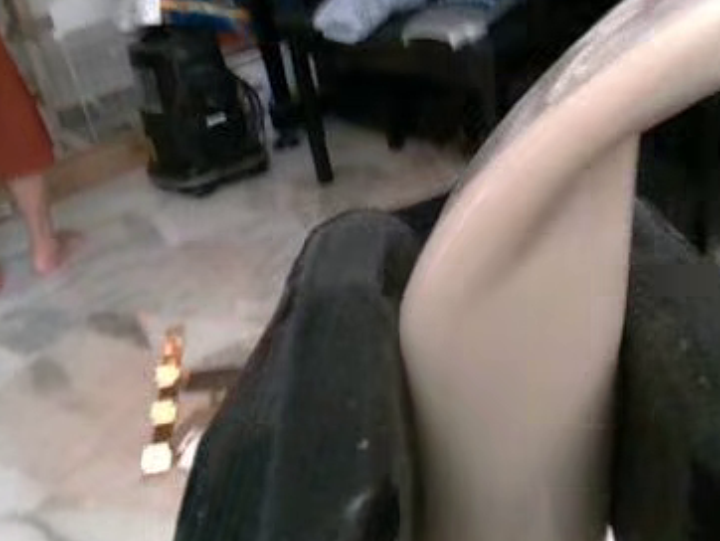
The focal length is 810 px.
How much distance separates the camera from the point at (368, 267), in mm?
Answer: Roughly 74 millimetres.
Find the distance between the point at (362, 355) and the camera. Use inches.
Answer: Roughly 2.5 inches.
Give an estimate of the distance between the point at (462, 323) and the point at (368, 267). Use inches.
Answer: Roughly 0.5 inches.
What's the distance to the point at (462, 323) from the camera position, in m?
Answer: Roughly 0.064 metres.
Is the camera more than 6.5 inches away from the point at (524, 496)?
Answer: No.
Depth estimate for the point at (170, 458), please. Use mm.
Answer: Roughly 1190 millimetres.
